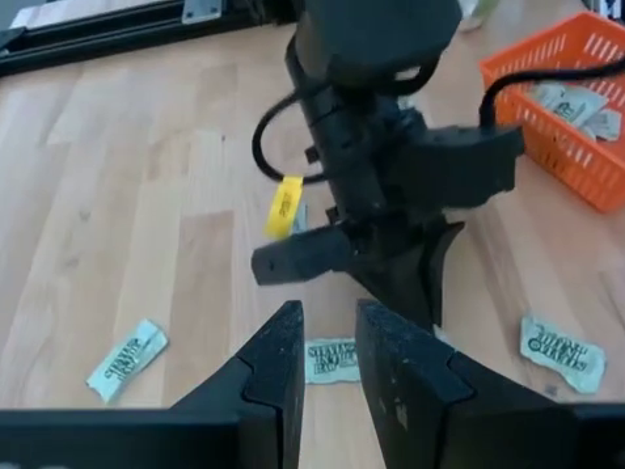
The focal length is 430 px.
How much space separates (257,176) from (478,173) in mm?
227

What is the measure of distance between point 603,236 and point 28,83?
0.659 metres

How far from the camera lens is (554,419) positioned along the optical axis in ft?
0.128

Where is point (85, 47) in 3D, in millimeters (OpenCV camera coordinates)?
(-296, -244, 535)

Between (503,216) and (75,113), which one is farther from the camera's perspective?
(75,113)

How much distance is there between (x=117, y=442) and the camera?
0.034 meters

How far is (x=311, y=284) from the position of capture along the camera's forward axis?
0.324 metres

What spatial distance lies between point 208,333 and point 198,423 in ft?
0.957

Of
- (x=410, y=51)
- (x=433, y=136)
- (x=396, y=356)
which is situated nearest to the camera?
(x=396, y=356)

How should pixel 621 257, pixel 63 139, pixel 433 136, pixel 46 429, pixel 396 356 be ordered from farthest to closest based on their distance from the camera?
pixel 63 139 > pixel 621 257 > pixel 433 136 > pixel 396 356 > pixel 46 429

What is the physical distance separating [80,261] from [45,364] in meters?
0.093

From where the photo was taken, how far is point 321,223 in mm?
354

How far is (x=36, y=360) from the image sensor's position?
31.6 centimetres

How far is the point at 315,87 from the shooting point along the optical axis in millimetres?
215

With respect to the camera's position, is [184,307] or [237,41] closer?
[184,307]

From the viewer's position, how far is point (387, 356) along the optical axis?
81mm

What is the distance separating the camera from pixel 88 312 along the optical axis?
0.335 meters

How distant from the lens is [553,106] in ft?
1.131

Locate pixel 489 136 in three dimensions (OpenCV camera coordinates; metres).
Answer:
(0.084, -0.047, 0.208)

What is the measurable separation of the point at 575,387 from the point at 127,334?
30.6 cm

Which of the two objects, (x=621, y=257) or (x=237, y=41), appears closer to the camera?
(x=621, y=257)

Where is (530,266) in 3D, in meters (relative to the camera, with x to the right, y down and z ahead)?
(0.154, 0.023, 0.311)

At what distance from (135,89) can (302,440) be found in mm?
432
